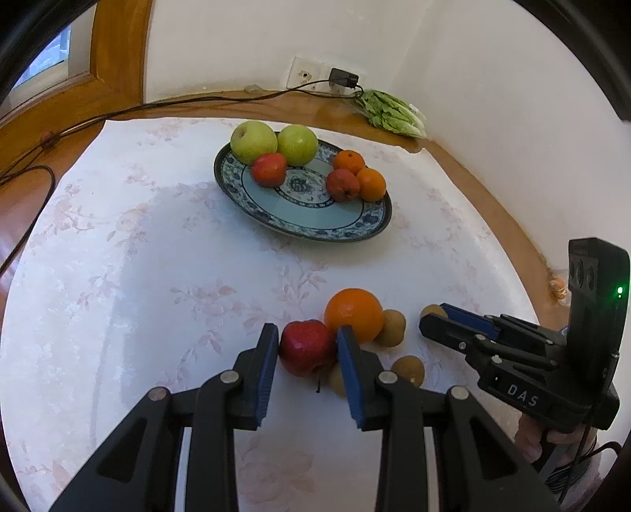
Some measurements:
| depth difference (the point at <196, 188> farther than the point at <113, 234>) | 0.050 m |
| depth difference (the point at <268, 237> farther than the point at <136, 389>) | 0.086 m |
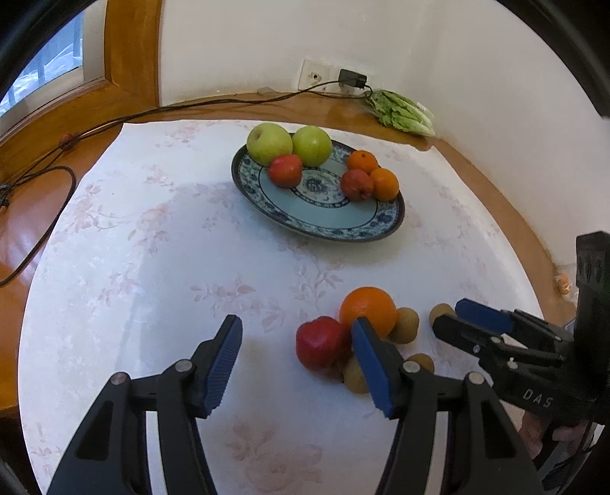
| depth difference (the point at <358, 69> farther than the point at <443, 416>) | 0.365 m |
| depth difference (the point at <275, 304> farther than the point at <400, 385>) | 0.081 m |
